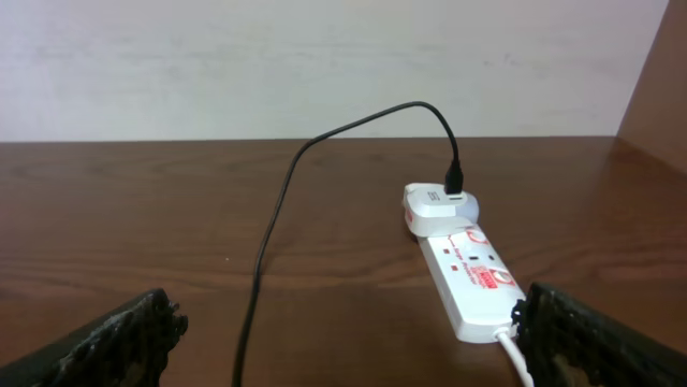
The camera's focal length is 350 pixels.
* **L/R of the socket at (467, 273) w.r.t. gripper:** right
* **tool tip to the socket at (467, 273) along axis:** 17.6 cm
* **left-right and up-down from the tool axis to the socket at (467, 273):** right by 11.0 cm, down by 12.0 cm
